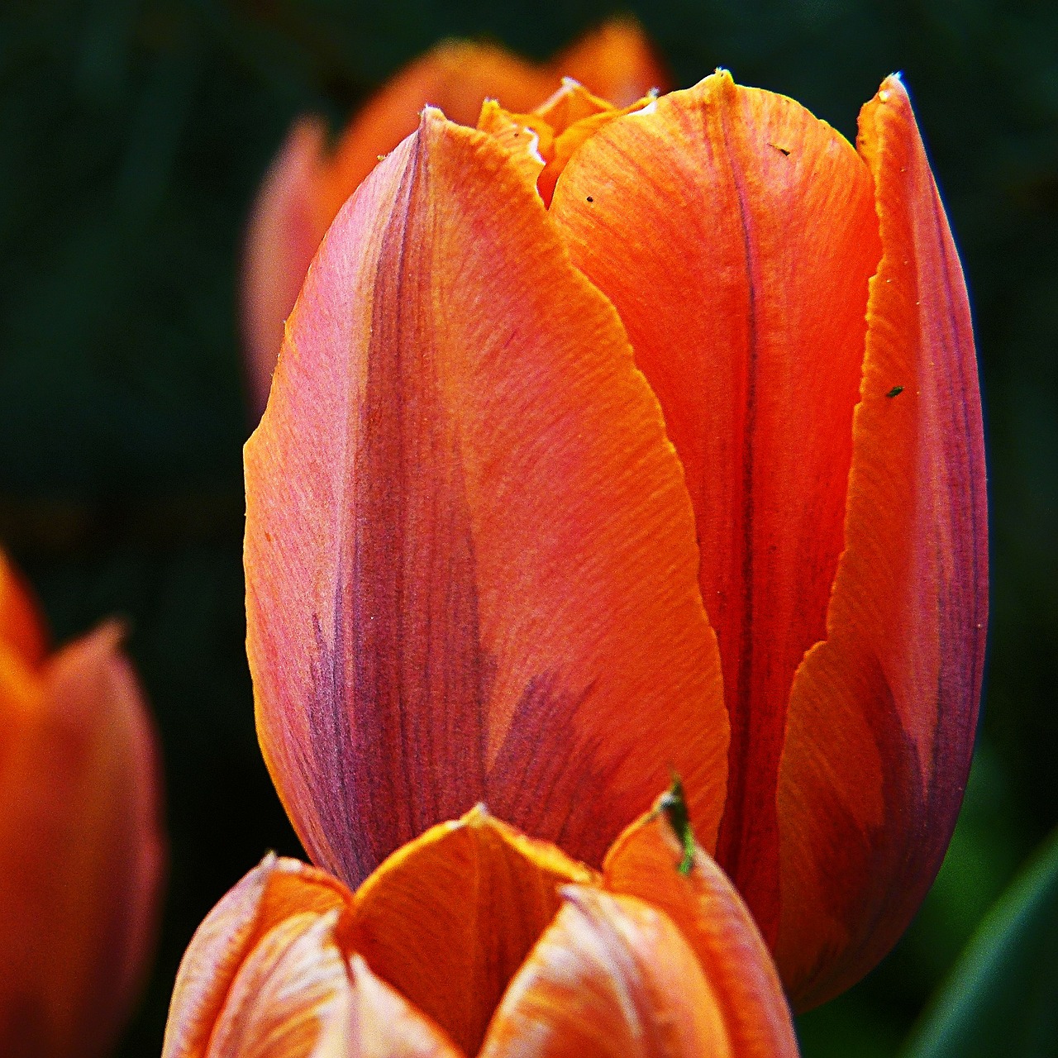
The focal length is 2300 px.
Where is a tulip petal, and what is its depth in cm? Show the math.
Location: (891, 604)
Edges: (846, 985), (903, 90)
Size in pixels = sqrt((903 - 846)**2 + (985 - 90)**2) = 897 px
Real size ~ 6.2 cm
Distance = focal length * real size / size in pixels = 2300 * 6.2 / 897 = 15.9 cm
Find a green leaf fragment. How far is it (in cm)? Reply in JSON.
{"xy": [679, 822], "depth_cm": 13.9}
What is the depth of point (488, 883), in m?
0.147
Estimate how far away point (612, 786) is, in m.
0.159
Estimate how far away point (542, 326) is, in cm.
15.2
